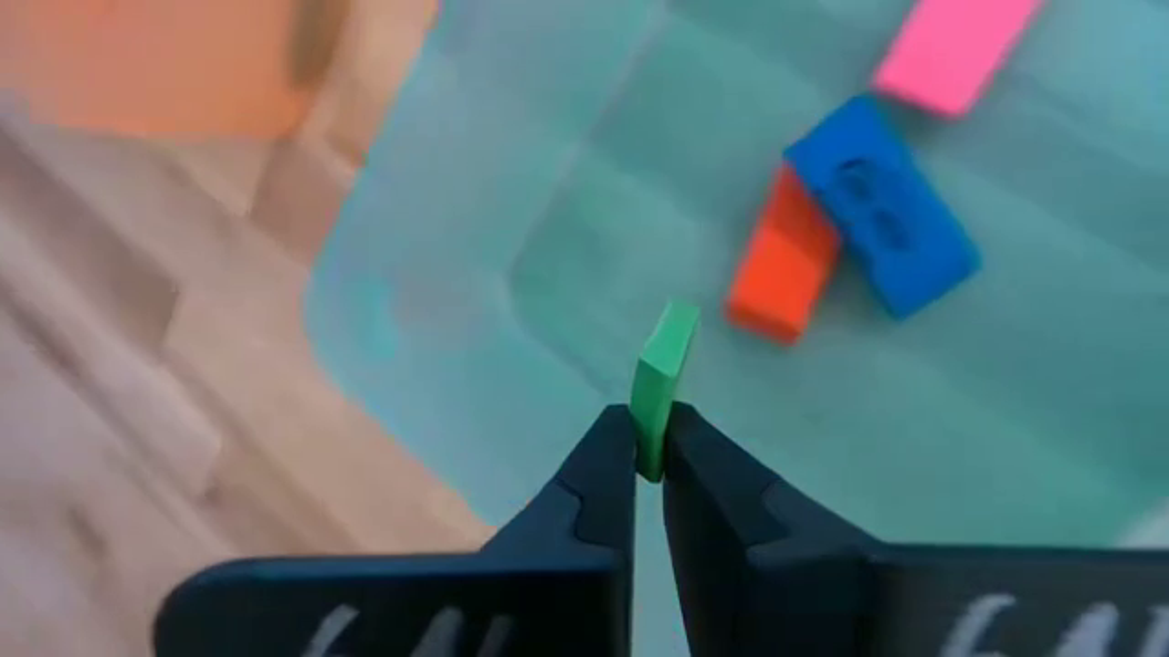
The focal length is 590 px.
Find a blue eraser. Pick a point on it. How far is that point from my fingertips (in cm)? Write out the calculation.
Where the fingertips would meet: at (654, 430), depth: about 10.9 cm
Blue eraser: at (899, 227), depth: about 13.3 cm
Ahead = object depth - fingertip depth = 13.3 - 10.9 = 2.4 cm
Right of the fingertips: about 5.7 cm
Down from the fingertips: about -4.2 cm
Total distance = sqrt(ahead^2 + right^2 + down^2) = sqrt(2.4^2 + 5.7^2 + (-4.2)^2) = 7.5 cm
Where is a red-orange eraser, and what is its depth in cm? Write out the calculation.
Pixel: (793, 247)
Edges: (751, 241), (829, 272)
Size in pixels = sqrt((829 - 751)^2 + (272 - 241)^2) = 84 px
Real size: about 2.0 cm
Distance from the camera = focal length * real size / size in pixels = 590 * 2.0 / 84 = 14.0 cm
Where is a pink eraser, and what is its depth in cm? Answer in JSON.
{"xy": [959, 33], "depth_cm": 13.0}
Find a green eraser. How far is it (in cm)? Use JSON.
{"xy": [667, 345], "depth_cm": 10.0}
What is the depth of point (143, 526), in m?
0.277
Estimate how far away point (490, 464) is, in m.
0.199
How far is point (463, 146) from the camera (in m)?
0.190
